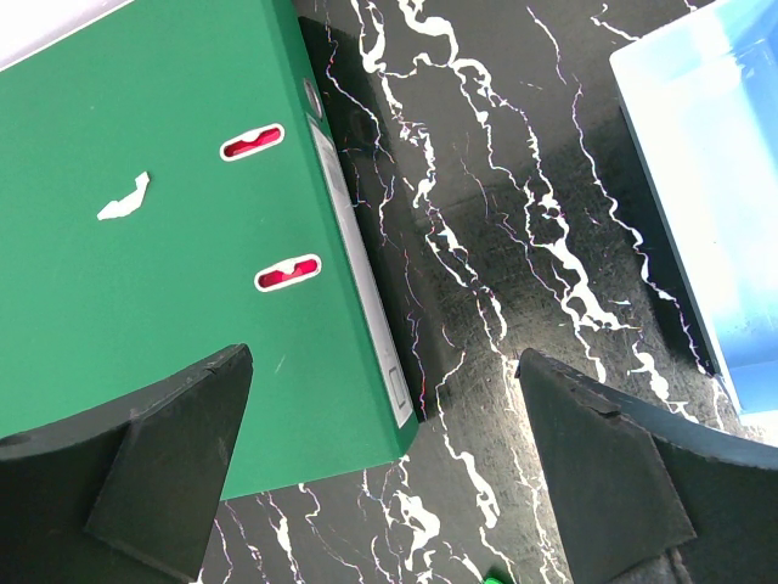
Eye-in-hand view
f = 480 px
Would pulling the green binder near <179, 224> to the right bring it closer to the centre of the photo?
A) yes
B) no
A) yes
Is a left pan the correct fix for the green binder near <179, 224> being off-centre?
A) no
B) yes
B) yes
